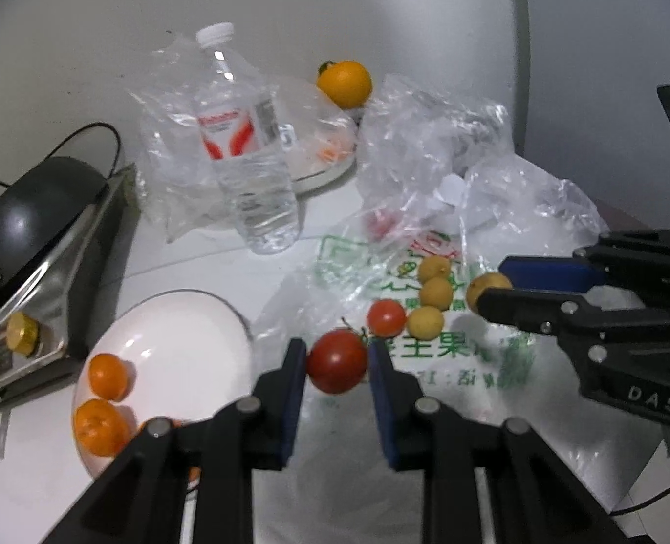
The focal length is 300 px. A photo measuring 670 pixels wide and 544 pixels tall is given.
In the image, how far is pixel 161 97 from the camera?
22.9 cm

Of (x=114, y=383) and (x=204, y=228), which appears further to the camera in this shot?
(x=204, y=228)

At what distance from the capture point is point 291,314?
0.645ft

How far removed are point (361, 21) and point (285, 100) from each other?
0.337 meters

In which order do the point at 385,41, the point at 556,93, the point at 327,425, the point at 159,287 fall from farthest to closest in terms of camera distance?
the point at 385,41
the point at 556,93
the point at 159,287
the point at 327,425

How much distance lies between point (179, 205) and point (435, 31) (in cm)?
63.7

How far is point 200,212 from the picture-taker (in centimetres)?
34.9

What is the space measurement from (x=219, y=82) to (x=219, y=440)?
0.781 feet

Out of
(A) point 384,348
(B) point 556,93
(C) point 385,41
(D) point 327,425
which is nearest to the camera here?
(A) point 384,348

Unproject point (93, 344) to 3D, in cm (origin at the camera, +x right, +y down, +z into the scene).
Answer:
(-26.5, 7.8, 24.3)

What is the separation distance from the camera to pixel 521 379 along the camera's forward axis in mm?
164

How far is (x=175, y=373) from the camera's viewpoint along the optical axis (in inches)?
7.99

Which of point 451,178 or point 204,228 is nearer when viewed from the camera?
point 451,178

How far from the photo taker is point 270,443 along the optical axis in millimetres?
67

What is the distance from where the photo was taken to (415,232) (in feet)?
0.754

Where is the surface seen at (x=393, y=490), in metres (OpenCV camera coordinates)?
(0.033, 0.122, 0.133)

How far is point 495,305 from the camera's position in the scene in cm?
12.4

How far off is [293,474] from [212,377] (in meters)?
0.093

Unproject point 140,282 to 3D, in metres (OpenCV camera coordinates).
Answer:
(-0.235, 0.012, 0.306)

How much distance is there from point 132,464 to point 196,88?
254mm

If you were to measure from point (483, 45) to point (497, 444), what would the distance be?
2.745 ft

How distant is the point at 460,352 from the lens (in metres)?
0.190

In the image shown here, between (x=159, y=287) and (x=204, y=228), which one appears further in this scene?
(x=204, y=228)
